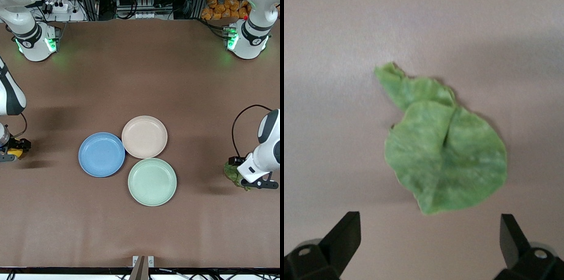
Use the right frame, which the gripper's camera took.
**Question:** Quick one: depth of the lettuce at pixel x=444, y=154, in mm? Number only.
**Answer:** 209

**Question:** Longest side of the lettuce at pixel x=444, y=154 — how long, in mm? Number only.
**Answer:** 151

